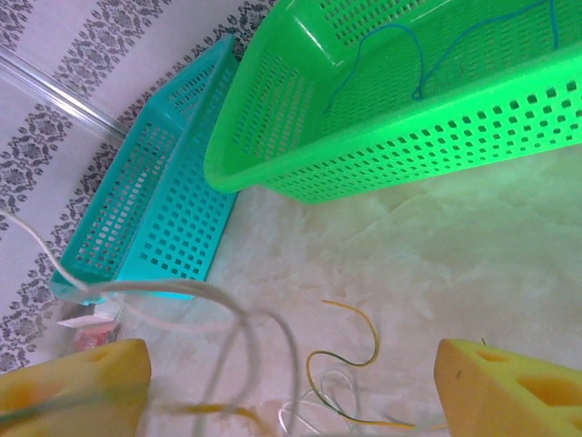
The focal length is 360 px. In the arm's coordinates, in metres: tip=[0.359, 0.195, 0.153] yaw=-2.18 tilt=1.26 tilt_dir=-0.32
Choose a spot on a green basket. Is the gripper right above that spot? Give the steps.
Green basket: at (502, 96)
Going straight down, the gripper lands at: (488, 430)
Gap right in the picture ≈ 0.075 m
Gap up in the picture ≈ 0.100 m
Picture right, in the arm's axes = (cos(yaw), sin(yaw)) = (cos(-2.18), sin(-2.18)) = (-0.572, -0.820)
Picture up, in the arm's axes = (-sin(yaw), cos(yaw)) = (0.820, -0.572)
Move = gap right × picture right + gap up × picture up = 0.075 × (-0.572, -0.820) + 0.100 × (0.820, -0.572) = (0.039, -0.119) m
New position = tip + move = (0.359, 0.195) + (0.039, -0.119) = (0.398, 0.076) m
Distance to move = √(0.039² + (-0.119)²) = 0.125 m
Lined up (within 0.02 m)? 0.125 ≥ 0.02, so no
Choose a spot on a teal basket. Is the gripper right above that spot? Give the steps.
Teal basket: at (155, 220)
Going straight down, the gripper lands at: (488, 430)
Gap right in the picture ≈ -0.216 m
Gap up in the picture ≈ 0.197 m
Picture right, in the arm's axes = (cos(yaw), sin(yaw)) = (cos(-2.18), sin(-2.18)) = (-0.572, -0.820)
Picture up, in the arm's axes = (-sin(yaw), cos(yaw)) = (0.820, -0.572)
Move = gap right × picture right + gap up × picture up = -0.216 × (-0.572, -0.820) + 0.197 × (0.820, -0.572) = (0.285, 0.064) m
New position = tip + move = (0.359, 0.195) + (0.285, 0.064) = (0.644, 0.259) m
Distance to move = √(0.285² + 0.064²) = 0.292 m
Lined up (within 0.02 m)? 0.292 ≥ 0.02, so no
